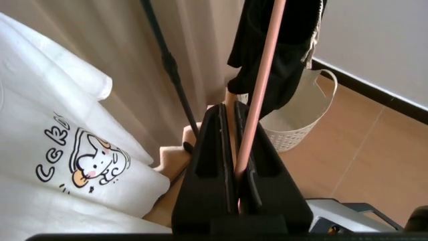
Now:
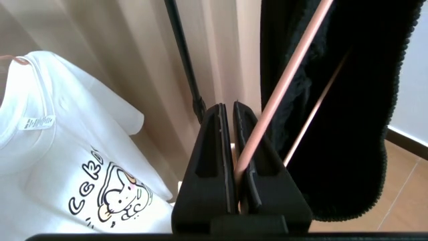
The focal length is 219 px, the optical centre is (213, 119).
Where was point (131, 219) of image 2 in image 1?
[110, 184]
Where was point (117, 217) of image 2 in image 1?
[94, 182]
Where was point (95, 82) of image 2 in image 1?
[48, 42]
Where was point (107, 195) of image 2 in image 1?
[79, 160]
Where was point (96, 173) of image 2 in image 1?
[63, 139]
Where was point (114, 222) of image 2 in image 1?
[92, 187]
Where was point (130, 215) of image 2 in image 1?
[108, 180]
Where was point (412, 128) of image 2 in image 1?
[379, 78]
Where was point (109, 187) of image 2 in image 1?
[80, 153]
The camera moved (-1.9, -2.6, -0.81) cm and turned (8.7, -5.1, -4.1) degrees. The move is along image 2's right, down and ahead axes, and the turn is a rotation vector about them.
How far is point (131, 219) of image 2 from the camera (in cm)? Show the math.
In image 1: (110, 184)
Lens distortion: small
With the camera's turn undone = (110, 184) rotated by (-8.7, 5.1, 4.1) degrees = (122, 212)
Parallax in x = 122 - 131 = -9 px, too small to triangulate
Depth by eye ≈ 56.9 cm
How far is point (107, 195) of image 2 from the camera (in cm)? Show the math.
In image 1: (79, 160)
Lens distortion: small
With the camera's turn undone = (79, 160) rotated by (-8.7, 5.1, 4.1) degrees = (97, 184)
Parallax in y = 184 - 195 = -11 px
Pixels from centre = 184 - 119 = 65 px
Depth = (focal length * move down - pixels from centre * move ahead) / parallax = (219 * (-2.6) - 65 * (-0.81)) / (-11) = (-569.4 - (-52.65)) / (-11) = -516.75 / (-11) = 47.0 cm
